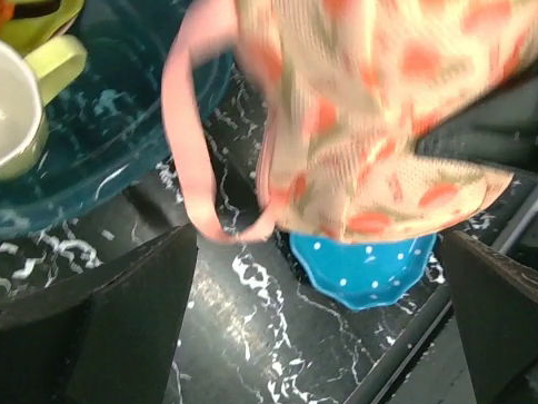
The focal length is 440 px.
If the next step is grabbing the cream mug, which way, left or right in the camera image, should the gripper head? left
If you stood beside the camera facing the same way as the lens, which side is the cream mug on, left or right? left
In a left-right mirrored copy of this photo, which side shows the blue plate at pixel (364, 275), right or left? left
